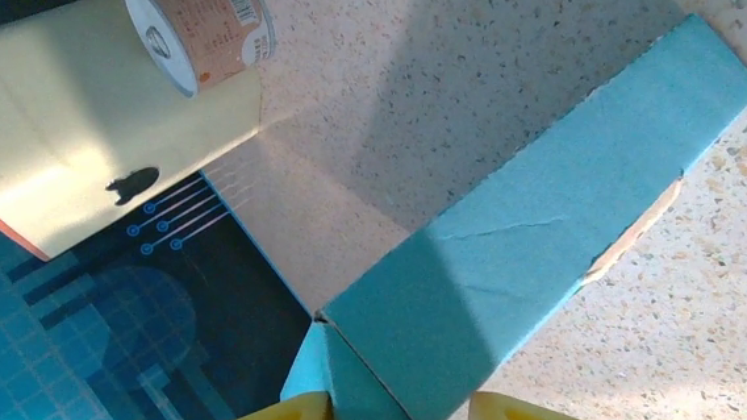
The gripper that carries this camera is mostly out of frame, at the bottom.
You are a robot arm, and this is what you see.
Operator: How far in the gripper's pointing direction does the box near (528, 246) lie beyond the fingertips? [cm] Format: JSON
Robot: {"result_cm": 2.2}
Operator: In image terms, is the box near (528, 246) left of the end effector? Format: JSON
Robot: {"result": false}
Operator: Along the gripper frame's vertical axis, how far is the box near (528, 246) from where the gripper points? [cm] Format: JSON Positive means down.
Robot: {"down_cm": -2.3}
